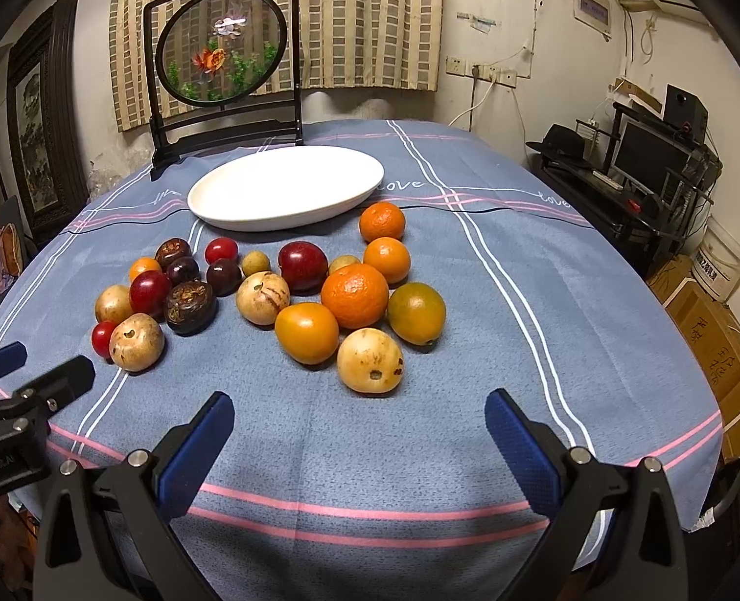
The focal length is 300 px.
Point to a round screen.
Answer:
(221, 47)

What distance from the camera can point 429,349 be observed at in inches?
7.74

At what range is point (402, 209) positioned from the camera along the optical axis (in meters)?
0.34

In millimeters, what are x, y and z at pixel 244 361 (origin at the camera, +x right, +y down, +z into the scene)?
(-81, 40, 181)

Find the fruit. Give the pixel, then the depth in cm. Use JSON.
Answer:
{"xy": [370, 361], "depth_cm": 15.5}

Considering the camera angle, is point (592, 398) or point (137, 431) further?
point (592, 398)

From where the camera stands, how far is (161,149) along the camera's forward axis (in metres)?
0.51

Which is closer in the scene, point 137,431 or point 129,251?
point 137,431

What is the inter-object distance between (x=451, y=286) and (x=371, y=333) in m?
0.11

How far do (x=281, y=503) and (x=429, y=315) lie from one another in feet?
0.44

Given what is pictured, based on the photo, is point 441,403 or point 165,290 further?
point 165,290

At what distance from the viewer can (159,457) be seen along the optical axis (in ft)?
0.19

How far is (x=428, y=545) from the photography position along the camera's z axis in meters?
0.10

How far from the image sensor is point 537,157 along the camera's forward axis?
1.18 m

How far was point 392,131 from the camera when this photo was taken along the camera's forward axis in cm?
60.6

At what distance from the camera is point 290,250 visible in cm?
21.9

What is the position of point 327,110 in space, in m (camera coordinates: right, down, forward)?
(-0.174, -0.801, 1.078)

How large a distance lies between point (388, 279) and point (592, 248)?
0.28 meters

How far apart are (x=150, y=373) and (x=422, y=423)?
185 millimetres
